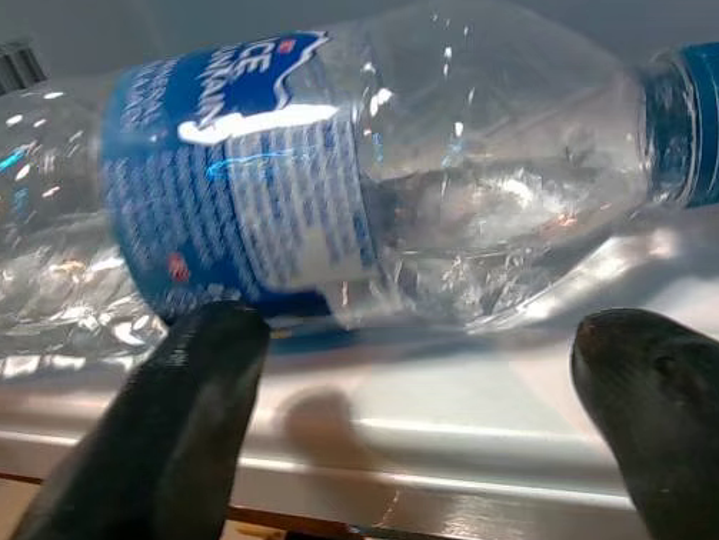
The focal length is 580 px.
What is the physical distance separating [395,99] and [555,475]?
2.89 inches

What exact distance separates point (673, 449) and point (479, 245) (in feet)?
0.164

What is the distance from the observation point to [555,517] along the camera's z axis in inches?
4.14

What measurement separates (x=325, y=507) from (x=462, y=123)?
0.084 m

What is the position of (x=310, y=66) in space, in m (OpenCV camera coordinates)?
(-0.009, -0.037, 0.106)

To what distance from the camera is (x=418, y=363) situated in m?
0.125

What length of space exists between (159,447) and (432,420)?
62mm

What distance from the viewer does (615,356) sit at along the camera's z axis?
0.086m

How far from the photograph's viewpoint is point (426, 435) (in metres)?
0.111

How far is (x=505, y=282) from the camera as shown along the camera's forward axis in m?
0.115

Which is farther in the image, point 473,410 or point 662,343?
point 473,410

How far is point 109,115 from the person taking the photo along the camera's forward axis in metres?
0.108

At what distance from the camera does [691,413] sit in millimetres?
68

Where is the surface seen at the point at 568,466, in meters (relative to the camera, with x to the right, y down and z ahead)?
(0.037, 0.035, 0.100)

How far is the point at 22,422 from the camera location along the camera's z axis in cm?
13.6

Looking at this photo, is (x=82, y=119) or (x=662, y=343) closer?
(x=662, y=343)

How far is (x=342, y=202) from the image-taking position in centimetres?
10.0

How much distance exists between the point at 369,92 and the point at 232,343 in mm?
50

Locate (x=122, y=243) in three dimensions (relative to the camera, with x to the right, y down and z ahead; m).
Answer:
(-0.043, -0.005, 0.106)

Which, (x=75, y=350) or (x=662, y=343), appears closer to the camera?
(x=662, y=343)

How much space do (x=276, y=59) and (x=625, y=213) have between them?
71 millimetres
